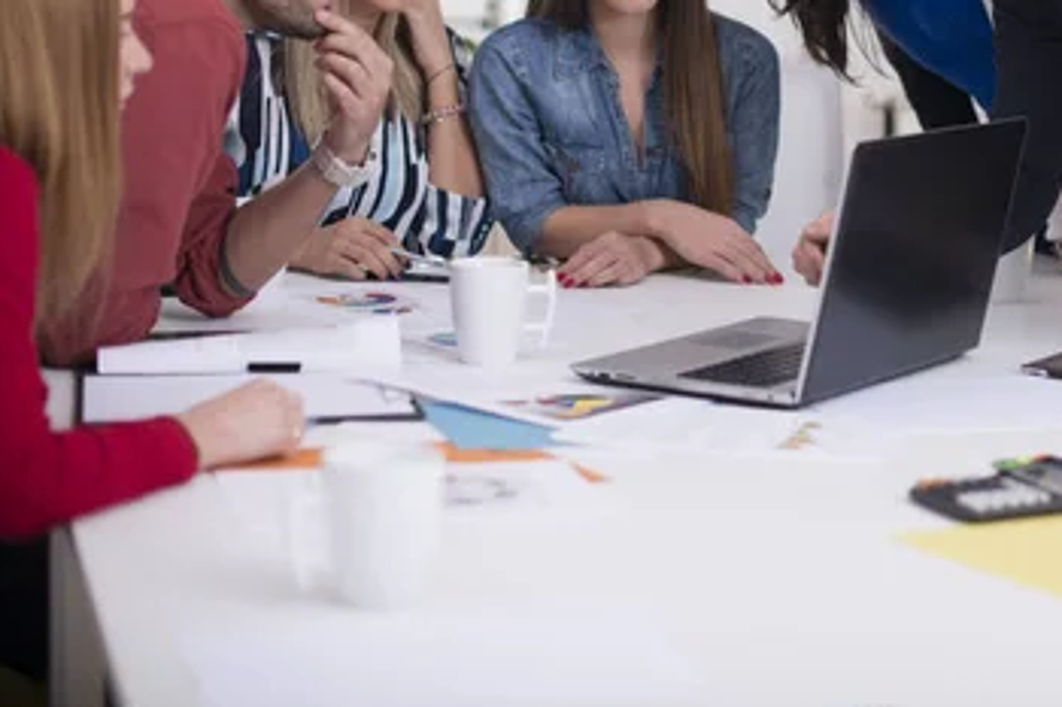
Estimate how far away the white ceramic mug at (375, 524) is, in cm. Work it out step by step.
Opposite edges: (382, 439), (382, 609)
Actual size ≈ 10.4 cm
Size in pixels = 609 - 439 = 170 px
Focal length ≈ 2170 px
Depth = focal length × actual size / size in pixels = 2170 × 10.4 / 170 = 132.8 cm
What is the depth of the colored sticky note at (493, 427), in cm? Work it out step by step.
Opposite edges: (421, 413), (553, 441)
Actual size ≈ 11.2 cm
Size in pixels = √((553 - 421)² + (441 - 413)²) = 135 px
Depth = focal length × actual size / size in pixels = 2170 × 11.2 / 135 = 180.0 cm
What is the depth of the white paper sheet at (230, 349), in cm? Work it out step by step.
Opposite edges: (97, 372), (400, 341)
Actual size ≈ 28.0 cm
Size in pixels = √((400 - 97)² + (372 - 341)²) = 305 px
Depth = focal length × actual size / size in pixels = 2170 × 28.0 / 305 = 199.2 cm
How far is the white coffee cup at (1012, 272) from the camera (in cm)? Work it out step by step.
Opposite edges: (1029, 240), (1018, 302)
Actual size ≈ 7.3 cm
Size in pixels = √((1029 - 1018)² + (302 - 240)²) = 63 px
Depth = focal length × actual size / size in pixels = 2170 × 7.3 / 63 = 251.4 cm
